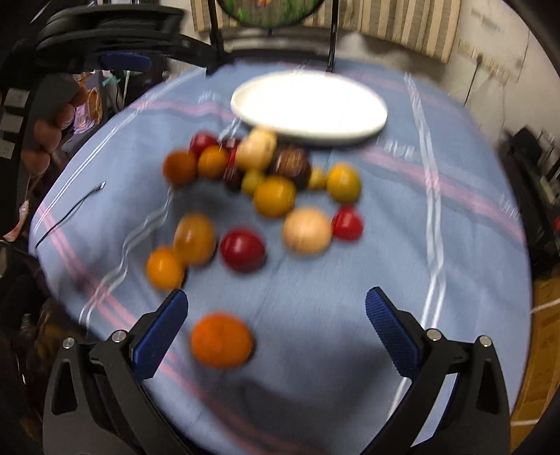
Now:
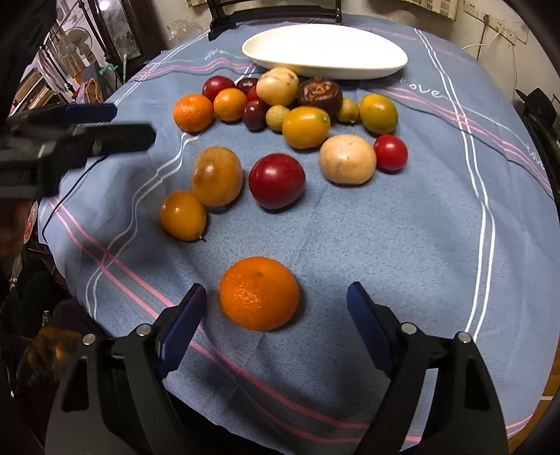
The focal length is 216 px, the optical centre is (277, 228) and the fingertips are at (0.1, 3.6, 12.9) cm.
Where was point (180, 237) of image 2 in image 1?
[162, 287]
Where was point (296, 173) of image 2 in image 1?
[258, 248]
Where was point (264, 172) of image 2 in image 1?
[232, 244]
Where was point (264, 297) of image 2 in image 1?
[223, 346]
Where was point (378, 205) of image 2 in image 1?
[328, 274]
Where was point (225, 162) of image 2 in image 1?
[201, 231]
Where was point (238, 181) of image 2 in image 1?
[212, 244]
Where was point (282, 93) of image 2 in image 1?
[258, 163]
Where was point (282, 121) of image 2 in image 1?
[254, 191]
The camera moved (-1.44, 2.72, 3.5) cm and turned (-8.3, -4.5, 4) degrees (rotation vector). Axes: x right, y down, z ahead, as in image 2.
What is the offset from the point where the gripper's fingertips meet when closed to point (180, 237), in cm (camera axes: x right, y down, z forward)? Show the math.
Same point in image 1: (162, 287)
Lens distortion: too large to triangulate
Depth by eye ≈ 14.8 cm
Right of the camera ≈ -7.2 cm
Down from the camera ≈ 0.6 cm
From the fingertips = (right, down, depth) − fingertips = (-7.2, 0.6, 14.8) − (0.1, 3.6, 12.9) = (-7.3, -3.0, 1.9) cm
Between the fingers? no
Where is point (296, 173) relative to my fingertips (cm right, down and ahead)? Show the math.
Same point in image 1: (258, 248)
Lens distortion: small
Corrected for the turn = (258, 248) rotated by (8.3, 4.5, -4) degrees = (275, 217)
Disparity in y = 217 − 173 = 44 px
Pixels from centre = 217 − 228 = -11 px
Depth = (focal length × move down − pixels from centre × move ahead) ÷ disparity = (216 × 2.72 − (-11) × 3.5) ÷ 44 = (587.52 − (-38.5)) ÷ 44 = 626.02 ÷ 44 = 14.2 cm
Right of the camera = (x − centre x) × depth ÷ focal length = (296 − 277) × 14.2 ÷ 216 = 1.2 cm
Down from the camera = (y − centre y) × depth ÷ focal length = (173 − 228) × 14.2 ÷ 216 = -3.6 cm
From the fingertips = (right, down, depth) − fingertips = (1.2, -3.6, 14.2) − (0.1, 3.6, 12.9) = (1.1, -7.2, 1.3) cm
Between the fingers? no
